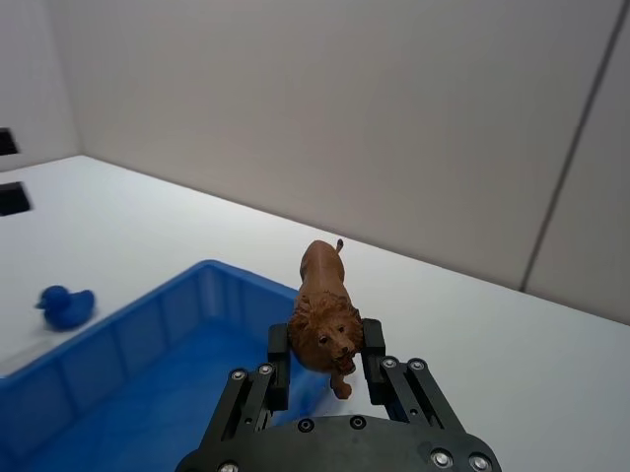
In the real scene, point (347,83) and point (183,47) are separated by 0.307m, point to point.
From the lens, point (410,153) is about 0.520m away.
Point (612,412) is at a depth of 0.346m.
The camera is separated from point (347,83) by 0.527m.
Looking through the camera, point (523,349) is about 0.411m away.
The distance between the camera and point (183,47) comes out to 0.644m.
Measured from the camera, point (330,154) is 0.582m away.
